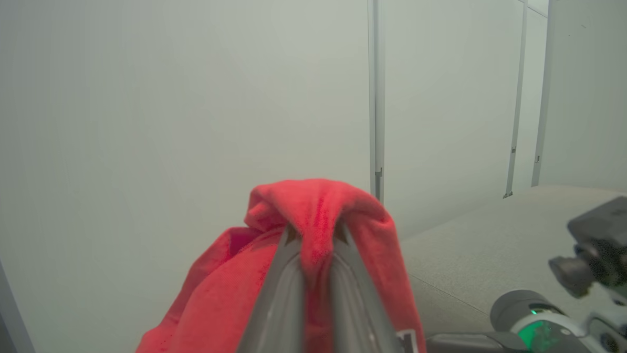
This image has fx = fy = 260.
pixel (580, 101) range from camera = 113 cm.
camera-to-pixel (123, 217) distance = 56 cm.
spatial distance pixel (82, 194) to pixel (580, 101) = 188 cm.
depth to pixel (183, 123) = 60 cm.
